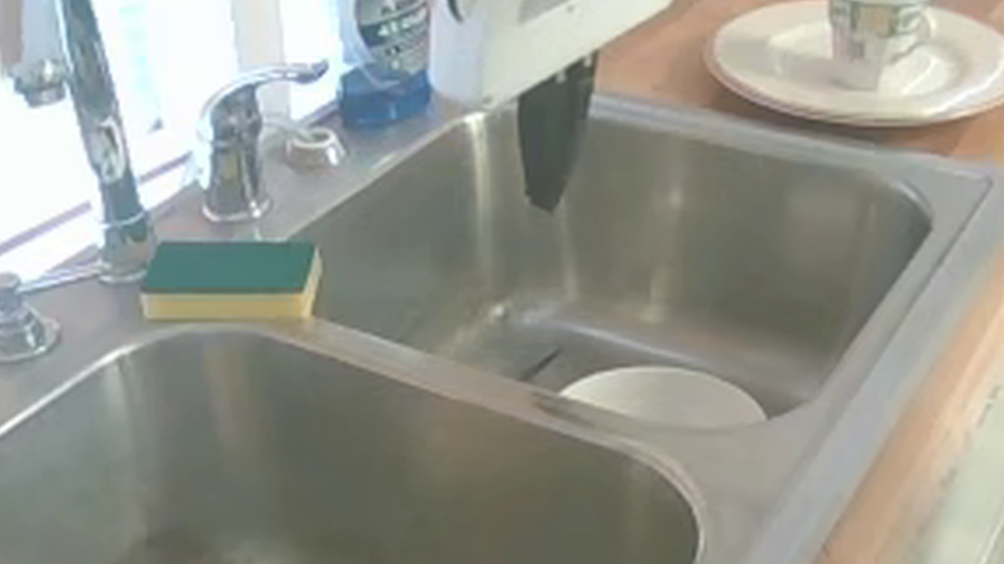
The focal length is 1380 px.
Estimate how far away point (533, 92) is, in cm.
76.5
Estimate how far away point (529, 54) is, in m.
0.71
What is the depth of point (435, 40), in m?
0.69
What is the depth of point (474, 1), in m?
0.67
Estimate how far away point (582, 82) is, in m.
0.78
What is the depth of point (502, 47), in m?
0.69
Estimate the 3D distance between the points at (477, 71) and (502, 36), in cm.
2.1
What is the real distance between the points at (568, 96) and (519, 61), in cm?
7.6
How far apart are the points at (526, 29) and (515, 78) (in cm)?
2.5
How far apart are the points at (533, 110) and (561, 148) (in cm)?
3.0
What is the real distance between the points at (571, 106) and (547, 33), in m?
0.07
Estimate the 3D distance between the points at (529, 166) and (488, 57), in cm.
13.3
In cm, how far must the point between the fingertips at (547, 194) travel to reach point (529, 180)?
1.7
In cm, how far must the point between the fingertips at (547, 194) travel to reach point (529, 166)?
2.5
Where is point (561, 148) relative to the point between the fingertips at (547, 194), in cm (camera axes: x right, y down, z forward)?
0.7, -2.3, -3.2
